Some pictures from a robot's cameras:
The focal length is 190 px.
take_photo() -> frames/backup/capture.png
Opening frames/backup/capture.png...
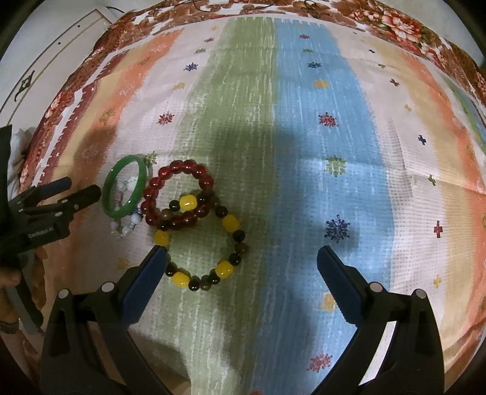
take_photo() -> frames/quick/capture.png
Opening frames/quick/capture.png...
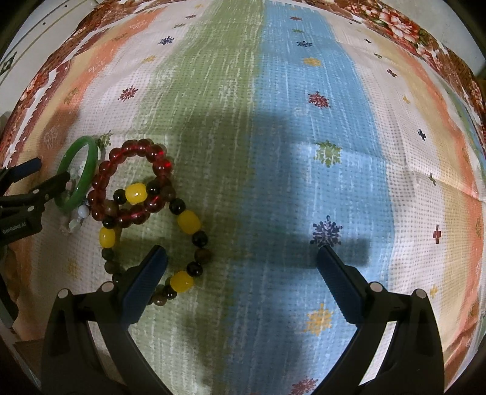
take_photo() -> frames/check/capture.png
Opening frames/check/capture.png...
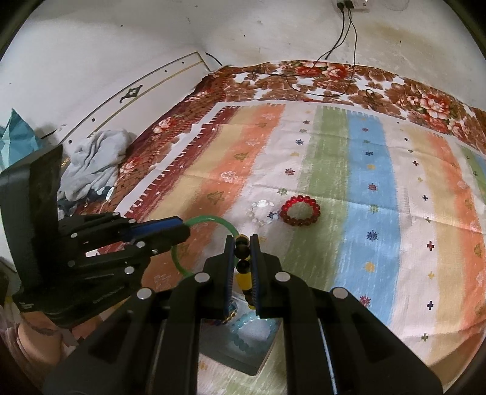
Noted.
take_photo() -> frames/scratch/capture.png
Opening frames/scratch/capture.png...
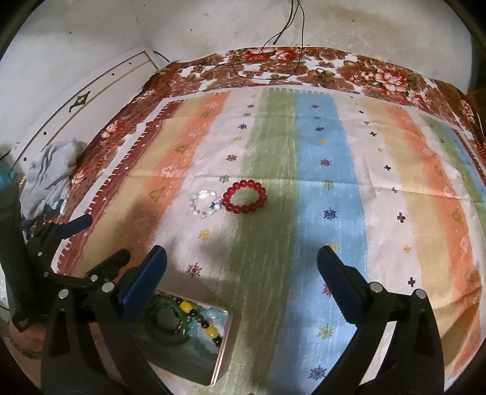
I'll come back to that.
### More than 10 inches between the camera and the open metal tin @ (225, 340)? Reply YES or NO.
NO

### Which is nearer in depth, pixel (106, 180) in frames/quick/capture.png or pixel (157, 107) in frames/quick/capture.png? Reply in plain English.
Measured from the camera, the closer of pixel (106, 180) in frames/quick/capture.png and pixel (157, 107) in frames/quick/capture.png is pixel (106, 180) in frames/quick/capture.png.

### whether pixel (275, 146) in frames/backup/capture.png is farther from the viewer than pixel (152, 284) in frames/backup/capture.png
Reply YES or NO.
YES

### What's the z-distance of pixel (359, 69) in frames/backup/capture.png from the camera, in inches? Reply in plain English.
Looking through the camera, pixel (359, 69) in frames/backup/capture.png is about 7.9 inches away.

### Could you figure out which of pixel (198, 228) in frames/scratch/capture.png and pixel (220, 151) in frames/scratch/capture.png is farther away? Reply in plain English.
When pixel (198, 228) in frames/scratch/capture.png and pixel (220, 151) in frames/scratch/capture.png are compared by camera distance, the farther is pixel (220, 151) in frames/scratch/capture.png.

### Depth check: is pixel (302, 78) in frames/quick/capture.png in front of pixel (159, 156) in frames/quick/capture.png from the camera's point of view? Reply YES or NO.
NO

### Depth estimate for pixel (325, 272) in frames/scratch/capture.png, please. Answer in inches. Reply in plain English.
The camera is separated from pixel (325, 272) in frames/scratch/capture.png by 3.7 inches.

